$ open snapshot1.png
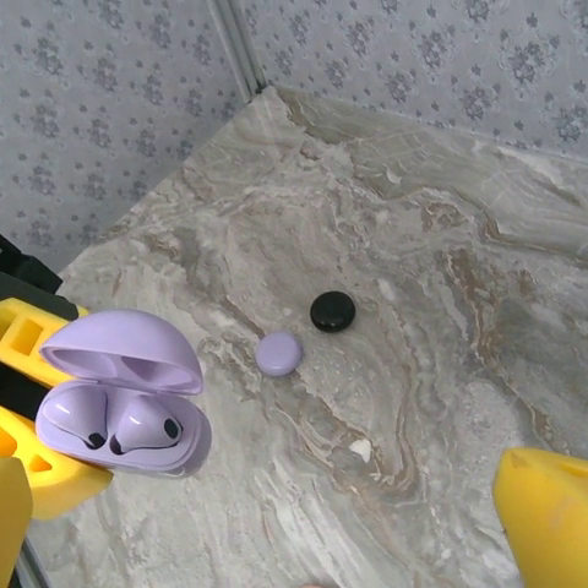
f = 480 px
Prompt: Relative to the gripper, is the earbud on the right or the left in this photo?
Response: Left

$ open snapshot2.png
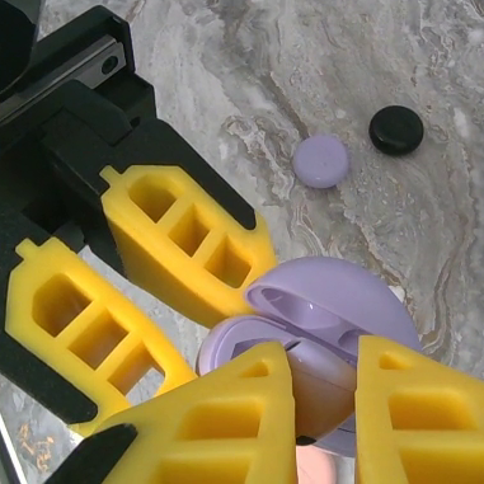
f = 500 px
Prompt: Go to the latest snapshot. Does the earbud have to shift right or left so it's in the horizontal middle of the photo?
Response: Left

